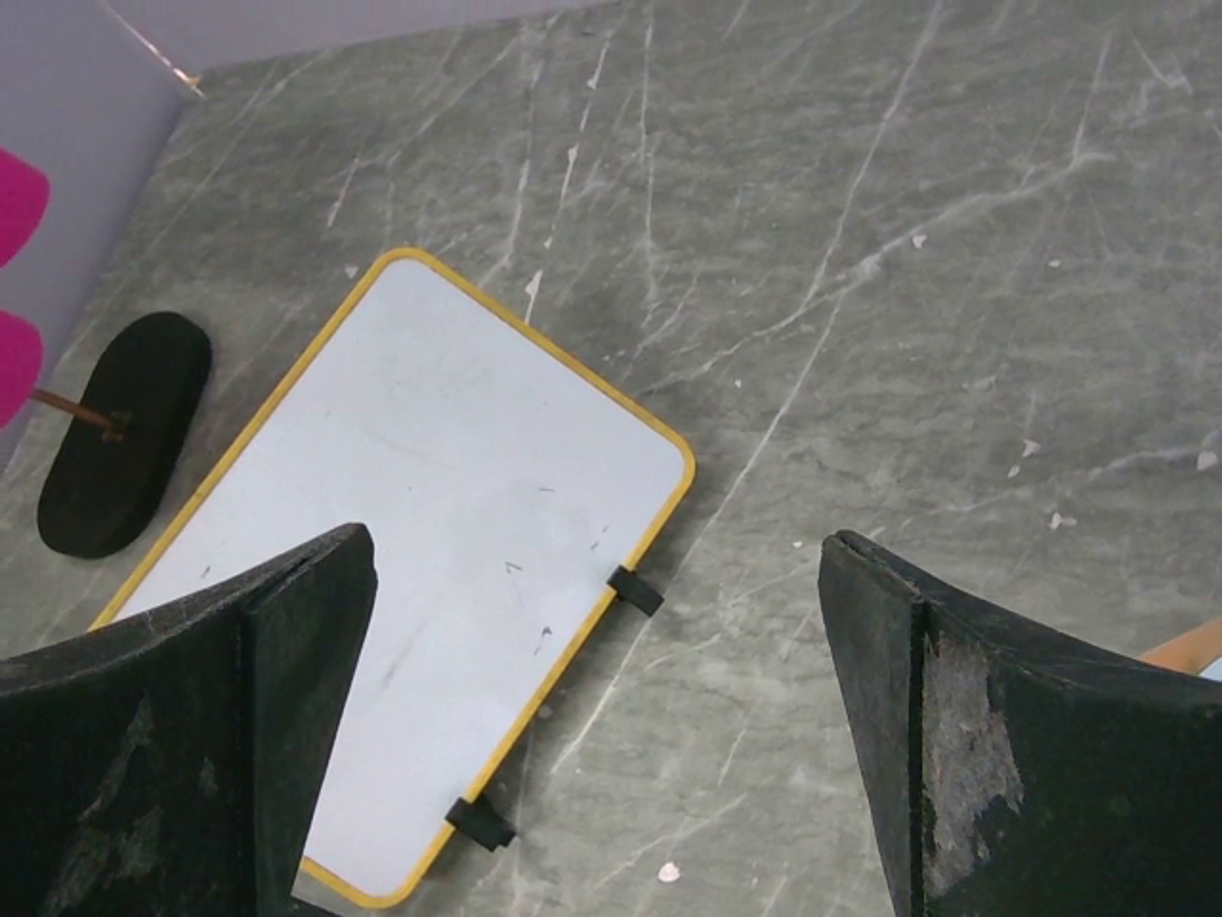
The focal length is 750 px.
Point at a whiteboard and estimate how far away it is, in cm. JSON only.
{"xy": [506, 478], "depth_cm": 40.9}
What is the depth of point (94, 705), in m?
0.07
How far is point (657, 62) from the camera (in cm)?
59.2
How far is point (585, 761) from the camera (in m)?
0.41
